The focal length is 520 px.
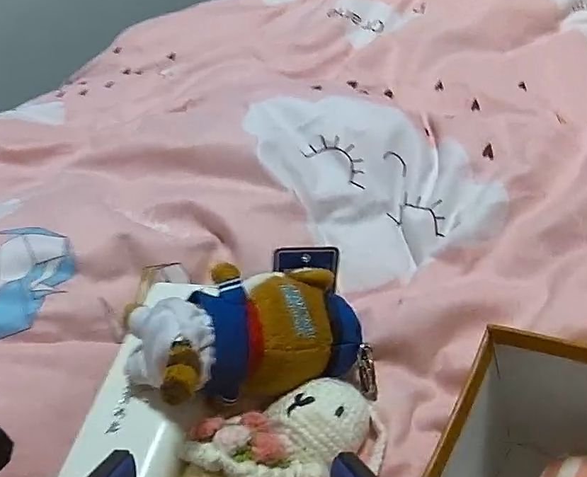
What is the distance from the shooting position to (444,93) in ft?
1.81

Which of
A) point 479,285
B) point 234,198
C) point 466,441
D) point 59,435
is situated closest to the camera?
point 466,441

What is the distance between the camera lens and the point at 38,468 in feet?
0.81

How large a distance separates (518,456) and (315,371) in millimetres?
132

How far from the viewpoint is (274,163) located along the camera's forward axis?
407 mm

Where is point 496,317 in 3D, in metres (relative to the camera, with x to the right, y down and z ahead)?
(0.131, 0.046, 0.323)

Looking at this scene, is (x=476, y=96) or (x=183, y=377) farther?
(x=476, y=96)

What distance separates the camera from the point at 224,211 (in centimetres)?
37.4

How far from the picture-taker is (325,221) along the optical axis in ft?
1.31

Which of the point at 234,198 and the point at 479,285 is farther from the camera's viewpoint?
the point at 234,198

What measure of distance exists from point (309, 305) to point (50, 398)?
0.16m

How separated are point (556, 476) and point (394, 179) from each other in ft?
0.87

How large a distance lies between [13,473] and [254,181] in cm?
26.3

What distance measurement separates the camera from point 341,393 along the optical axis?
27.6 centimetres

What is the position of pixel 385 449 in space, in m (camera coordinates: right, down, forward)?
(0.053, 0.114, 0.273)

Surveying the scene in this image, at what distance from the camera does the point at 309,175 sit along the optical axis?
412 mm

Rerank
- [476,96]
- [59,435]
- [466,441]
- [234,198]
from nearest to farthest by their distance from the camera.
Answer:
[466,441], [59,435], [234,198], [476,96]

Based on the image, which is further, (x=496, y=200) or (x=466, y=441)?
(x=496, y=200)

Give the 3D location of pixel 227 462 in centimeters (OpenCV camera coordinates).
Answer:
(-2.9, 10.2, 22.6)

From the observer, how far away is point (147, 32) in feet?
2.61

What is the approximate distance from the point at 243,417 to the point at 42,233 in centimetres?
20.0

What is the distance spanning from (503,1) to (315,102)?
14.73 inches

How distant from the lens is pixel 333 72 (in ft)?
2.01
